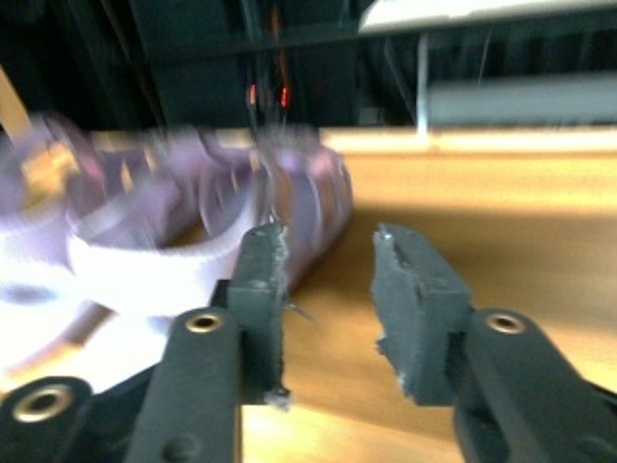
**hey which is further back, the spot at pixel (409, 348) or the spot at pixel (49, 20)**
The spot at pixel (49, 20)

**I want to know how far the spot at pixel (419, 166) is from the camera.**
1.0 ft

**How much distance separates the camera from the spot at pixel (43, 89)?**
4.4 ft

